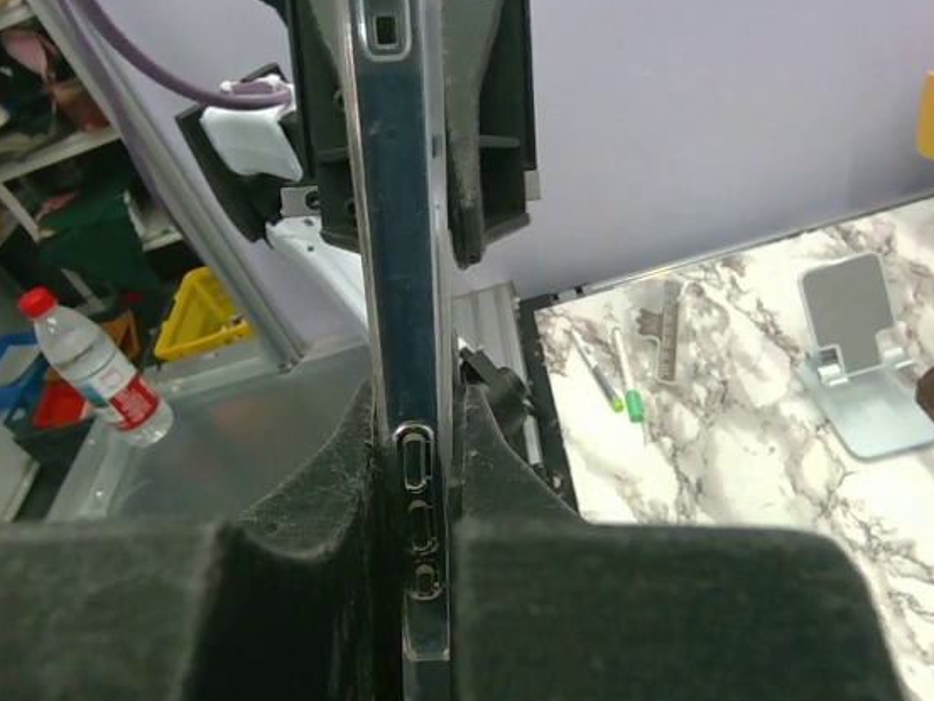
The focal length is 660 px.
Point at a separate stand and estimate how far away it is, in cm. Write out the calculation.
Pixel: (848, 374)
Edge pixels: (822, 268), (886, 455)
Size in the image = √((886 − 822)² + (455 − 268)²) = 198 px
Real size ≈ 15.4 cm
Depth = focal length × real size / size in the image = 660 × 15.4 / 198 = 51.3 cm
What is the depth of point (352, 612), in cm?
6.5
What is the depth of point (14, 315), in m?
2.793
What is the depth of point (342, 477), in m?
0.090
